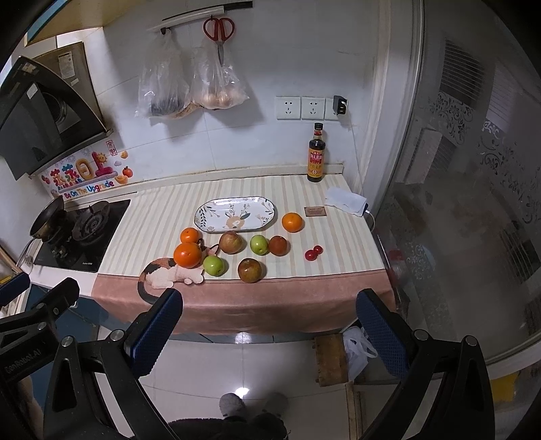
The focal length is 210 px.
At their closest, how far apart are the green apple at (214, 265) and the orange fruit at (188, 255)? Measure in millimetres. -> 24
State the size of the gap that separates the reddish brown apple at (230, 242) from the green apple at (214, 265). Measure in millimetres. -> 35
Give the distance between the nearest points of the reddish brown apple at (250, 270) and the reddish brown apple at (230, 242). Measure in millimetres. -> 61
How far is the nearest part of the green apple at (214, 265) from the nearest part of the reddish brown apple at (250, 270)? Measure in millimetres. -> 50
